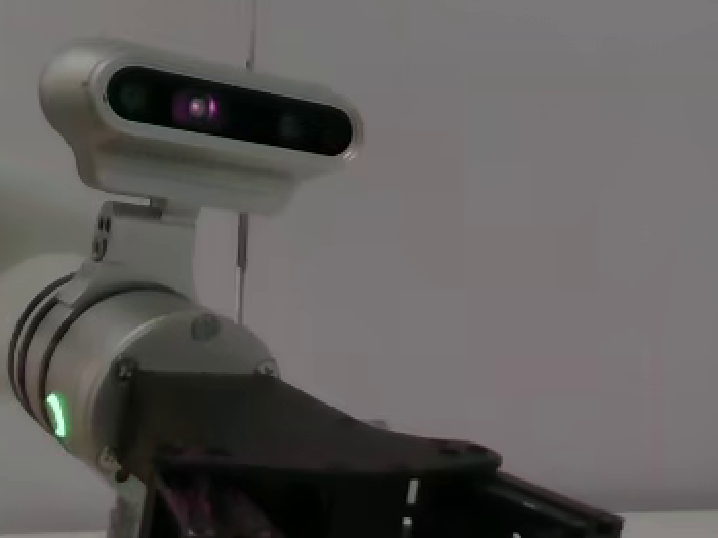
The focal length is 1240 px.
the depth at point (671, 136)?
Answer:
70.1 centimeters
At what distance from the camera does point (335, 263) appear?
Answer:
66.5 centimeters
Could you work out the distance between point (284, 300) and point (321, 50)?
Answer:
13.3 centimeters
Let me know the depth of point (411, 421).
Answer:
69.0 centimeters
Please tell me the depth of point (321, 50) as seen from the camera.
Answer:
64.4 centimeters
